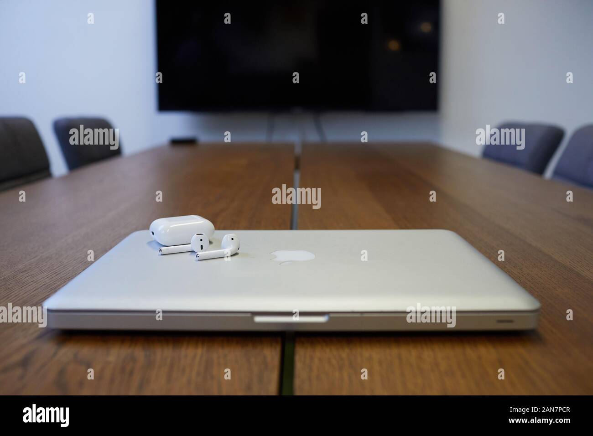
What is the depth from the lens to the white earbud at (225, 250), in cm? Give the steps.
Edge pixels: (197, 260), (237, 236)
True size across the line of sight: about 3.8 cm
Apparent size = sqrt((237 - 197)^2 + (260 - 236)^2) = 47 px
Focal length: about 520 px
Depth = focal length * true size / apparent size = 520 * 3.8 / 47 = 42.0 cm
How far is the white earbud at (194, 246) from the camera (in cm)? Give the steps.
Edge pixels: (158, 251), (209, 240)
True size across the line of sight: about 4.2 cm
Apparent size = sqrt((209 - 158)^2 + (251 - 240)^2) = 52 px
Depth = focal length * true size / apparent size = 520 * 4.2 / 52 = 42.0 cm
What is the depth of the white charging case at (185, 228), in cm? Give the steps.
Edge pixels: (149, 233), (214, 226)
True size across the line of sight: about 5.6 cm
Apparent size = sqrt((214 - 149)^2 + (233 - 226)^2) = 65 px
Depth = focal length * true size / apparent size = 520 * 5.6 / 65 = 44.8 cm
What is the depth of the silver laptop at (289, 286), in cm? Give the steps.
Edge pixels: (46, 301), (539, 301)
True size across the line of sight: about 32.8 cm
Apparent size = 539 - 46 = 493 px
Depth = focal length * true size / apparent size = 520 * 32.8 / 493 = 34.6 cm
